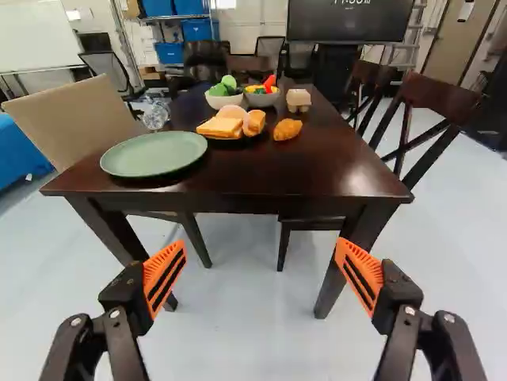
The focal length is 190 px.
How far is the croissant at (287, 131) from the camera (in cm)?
59.6
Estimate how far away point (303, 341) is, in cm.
73.7
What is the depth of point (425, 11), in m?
3.023
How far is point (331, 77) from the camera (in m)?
2.967
